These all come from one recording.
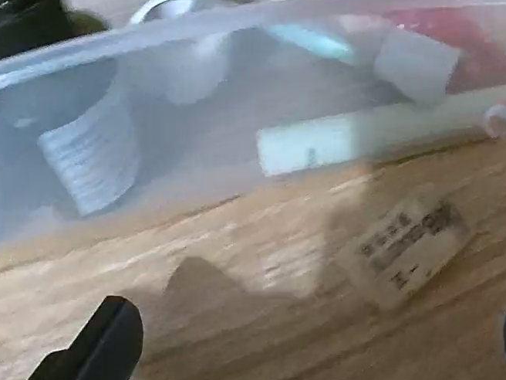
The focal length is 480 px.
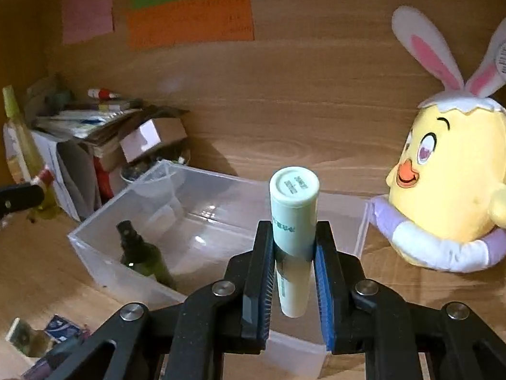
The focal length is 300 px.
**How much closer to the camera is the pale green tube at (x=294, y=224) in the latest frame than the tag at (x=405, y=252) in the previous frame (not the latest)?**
4.9 cm

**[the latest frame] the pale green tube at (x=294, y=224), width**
1.4 cm

